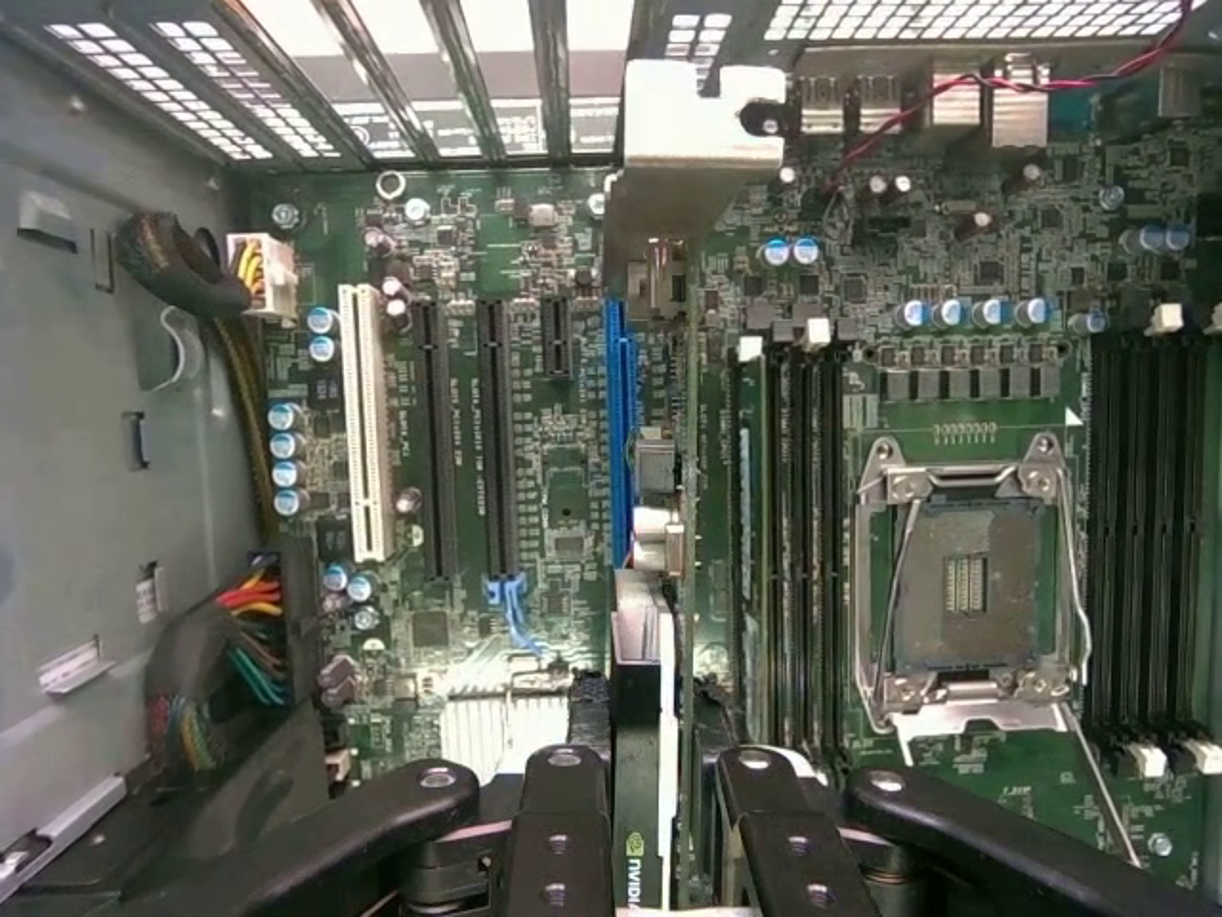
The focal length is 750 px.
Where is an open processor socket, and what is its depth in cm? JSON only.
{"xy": [965, 574], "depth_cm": 25.6}
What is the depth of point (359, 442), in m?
0.234
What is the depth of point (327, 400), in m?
0.242
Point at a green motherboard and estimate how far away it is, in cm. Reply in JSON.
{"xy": [535, 495], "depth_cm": 24.9}
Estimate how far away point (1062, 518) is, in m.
0.255
